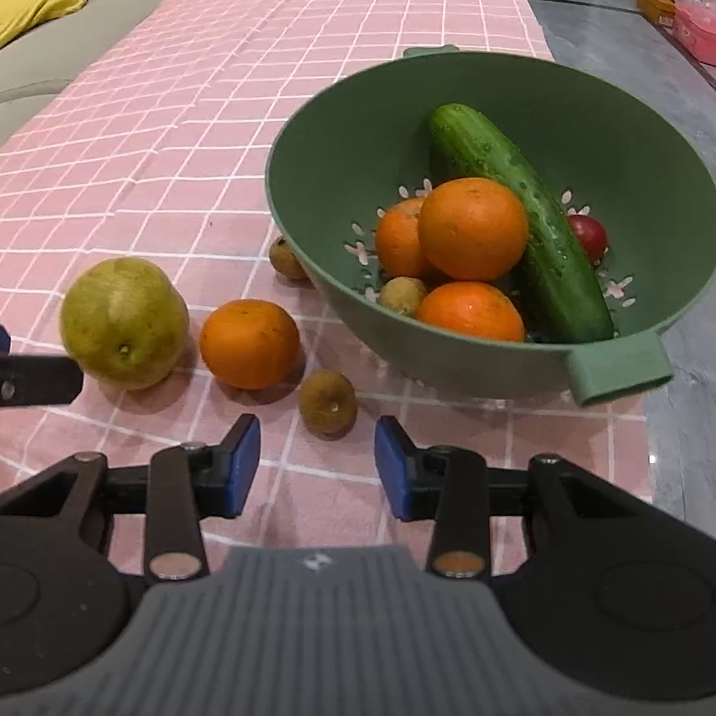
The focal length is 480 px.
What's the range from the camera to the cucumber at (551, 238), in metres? Maybe 0.192 metres.
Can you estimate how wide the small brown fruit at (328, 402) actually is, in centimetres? Somewhere near 2.5 centimetres.
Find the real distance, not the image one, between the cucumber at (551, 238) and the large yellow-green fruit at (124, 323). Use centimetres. My estimate is 18.6 centimetres.
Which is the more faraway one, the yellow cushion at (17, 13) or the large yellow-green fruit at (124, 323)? I'd go with the yellow cushion.
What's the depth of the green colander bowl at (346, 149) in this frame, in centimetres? Looks like 24.3 centimetres.
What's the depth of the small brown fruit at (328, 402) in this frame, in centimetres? It's about 19.2 centimetres away.
